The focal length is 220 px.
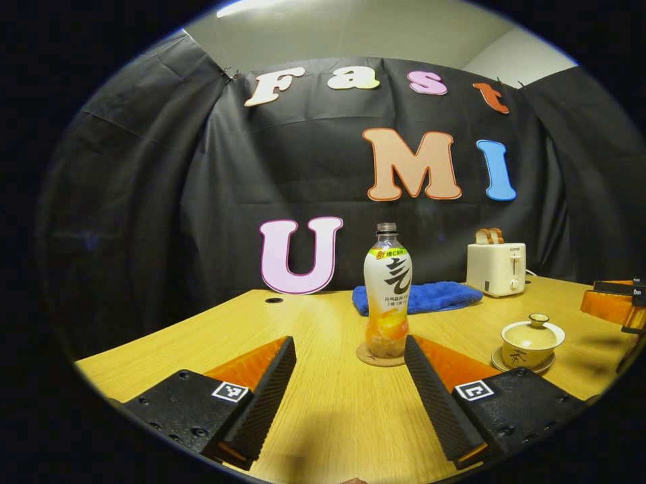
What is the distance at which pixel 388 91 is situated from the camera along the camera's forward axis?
68.1 centimetres

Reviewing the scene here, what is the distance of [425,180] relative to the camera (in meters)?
0.67

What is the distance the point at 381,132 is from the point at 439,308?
689 millimetres

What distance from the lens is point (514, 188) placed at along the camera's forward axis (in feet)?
1.99

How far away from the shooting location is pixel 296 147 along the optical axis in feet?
2.37

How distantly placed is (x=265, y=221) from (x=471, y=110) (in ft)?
3.47

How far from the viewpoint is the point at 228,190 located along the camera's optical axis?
71.7 cm

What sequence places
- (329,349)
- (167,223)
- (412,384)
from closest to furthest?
(412,384), (329,349), (167,223)

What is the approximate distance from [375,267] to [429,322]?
0.774ft

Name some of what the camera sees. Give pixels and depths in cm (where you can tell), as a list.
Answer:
- round brown cork coaster [380, 356]: 24.9 cm
- pale wood-grain bench [324, 417]

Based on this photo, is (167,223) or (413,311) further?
(167,223)

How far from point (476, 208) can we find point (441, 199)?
15.1cm

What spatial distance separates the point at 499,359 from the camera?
0.15 meters

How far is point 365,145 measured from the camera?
690 mm

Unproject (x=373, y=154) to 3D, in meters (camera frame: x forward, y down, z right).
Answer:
(0.688, -0.351, 0.169)

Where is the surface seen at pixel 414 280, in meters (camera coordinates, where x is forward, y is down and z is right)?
(0.674, 0.151, 0.311)

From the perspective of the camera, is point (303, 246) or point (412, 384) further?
point (303, 246)

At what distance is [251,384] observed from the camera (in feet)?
0.26
